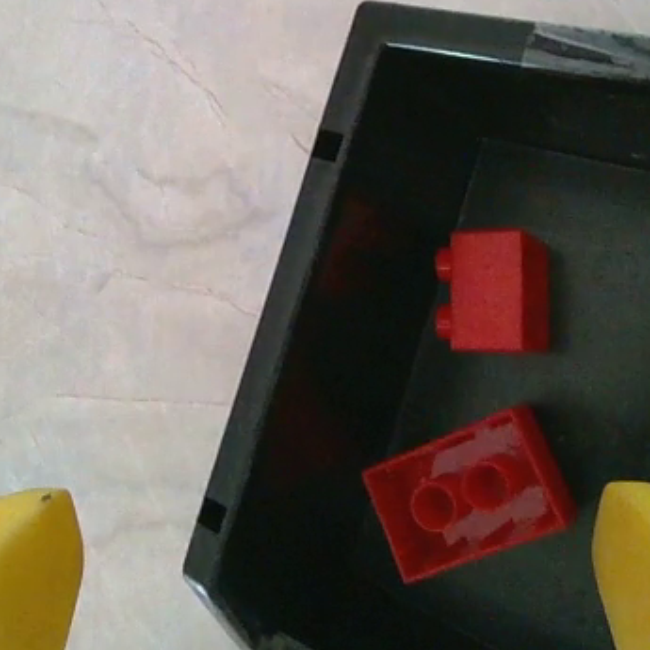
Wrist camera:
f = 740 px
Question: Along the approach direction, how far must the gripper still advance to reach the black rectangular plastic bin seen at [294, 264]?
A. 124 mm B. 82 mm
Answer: B. 82 mm

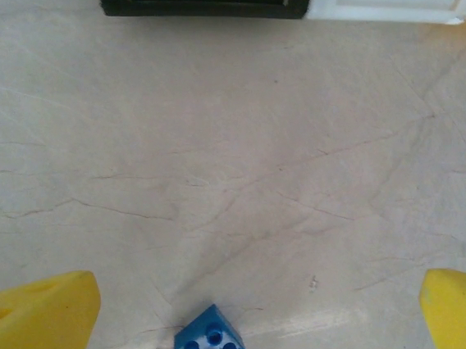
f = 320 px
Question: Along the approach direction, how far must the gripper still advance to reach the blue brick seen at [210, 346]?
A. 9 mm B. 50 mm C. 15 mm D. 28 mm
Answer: B. 50 mm

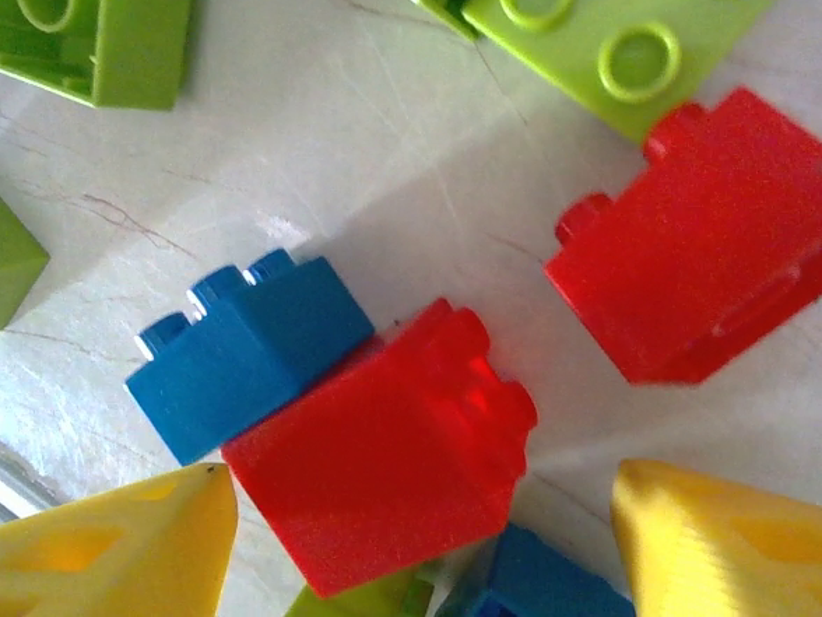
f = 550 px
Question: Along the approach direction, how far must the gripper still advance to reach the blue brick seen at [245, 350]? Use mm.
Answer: 9 mm

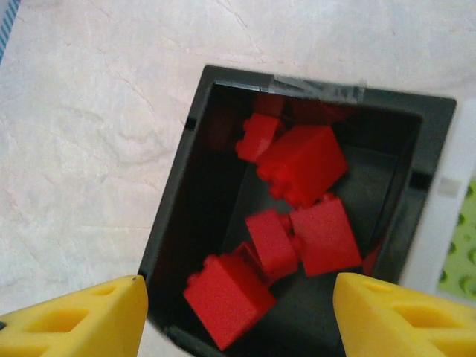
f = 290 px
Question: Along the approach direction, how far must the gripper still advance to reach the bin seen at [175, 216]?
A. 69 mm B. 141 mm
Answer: A. 69 mm

